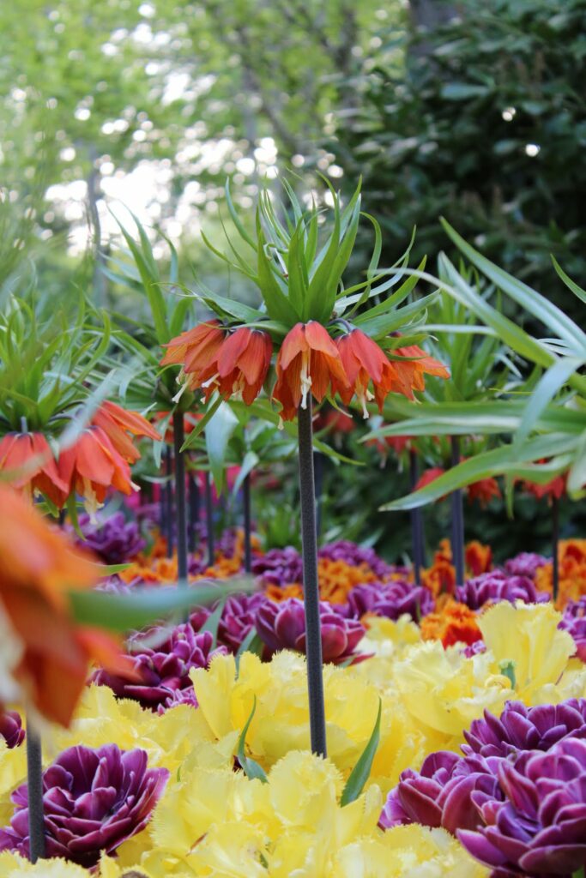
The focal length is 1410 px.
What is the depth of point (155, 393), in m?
1.366
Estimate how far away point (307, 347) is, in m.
0.999
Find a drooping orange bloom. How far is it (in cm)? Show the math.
Position in the image: (306, 368)
Edges: (287, 419), (321, 324)
Span in pixels = sqrt((321 - 287)^2 + (419 - 324)^2) = 101 px
Actual span: about 7.3 cm
Depth = focal length * actual span / span in pixels = 1410 * 7.3 / 101 = 101.9 cm
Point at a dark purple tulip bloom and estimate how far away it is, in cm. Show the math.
Position in the image: (160, 664)
Edges: (99, 685), (212, 637)
Span in pixels = sqrt((212 - 99)^2 + (685 - 637)^2) = 123 px
Actual span: about 10.5 cm
Depth = focal length * actual span / span in pixels = 1410 * 10.5 / 123 = 120.4 cm
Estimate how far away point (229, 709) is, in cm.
109.6
